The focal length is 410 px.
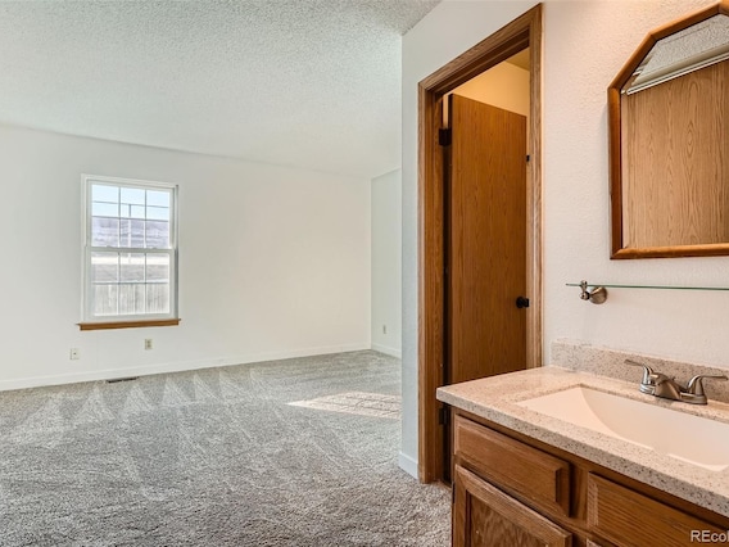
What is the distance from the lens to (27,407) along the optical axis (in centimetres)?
336

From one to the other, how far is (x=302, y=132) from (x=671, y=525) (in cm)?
390

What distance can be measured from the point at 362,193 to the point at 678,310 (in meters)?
5.00

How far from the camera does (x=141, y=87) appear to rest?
9.77 ft

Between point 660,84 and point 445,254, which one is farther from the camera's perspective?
point 445,254

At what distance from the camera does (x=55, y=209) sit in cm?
402

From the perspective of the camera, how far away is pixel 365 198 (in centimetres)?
593

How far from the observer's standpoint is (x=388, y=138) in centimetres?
411

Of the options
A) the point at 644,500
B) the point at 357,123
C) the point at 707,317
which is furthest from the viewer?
the point at 357,123

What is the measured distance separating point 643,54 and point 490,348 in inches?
59.1

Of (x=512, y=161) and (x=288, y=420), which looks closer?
(x=512, y=161)

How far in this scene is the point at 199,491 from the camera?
2.12 m

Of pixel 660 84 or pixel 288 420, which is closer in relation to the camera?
pixel 660 84

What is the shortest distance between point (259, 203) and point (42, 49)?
2.77 meters

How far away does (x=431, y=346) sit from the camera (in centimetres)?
216

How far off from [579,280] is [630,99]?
0.58 meters

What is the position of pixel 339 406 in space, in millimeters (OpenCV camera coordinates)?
(-211, 1118, 3464)

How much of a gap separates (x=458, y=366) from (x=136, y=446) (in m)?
2.12

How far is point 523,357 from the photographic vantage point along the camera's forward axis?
2407 millimetres

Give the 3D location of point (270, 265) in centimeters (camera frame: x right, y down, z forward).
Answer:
(-119, -11, 520)

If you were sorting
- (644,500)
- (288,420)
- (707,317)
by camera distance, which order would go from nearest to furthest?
(644,500) → (707,317) → (288,420)

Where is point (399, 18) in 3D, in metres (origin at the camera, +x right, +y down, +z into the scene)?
(0.19, -1.36, 2.19)

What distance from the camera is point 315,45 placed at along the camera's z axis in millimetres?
2427
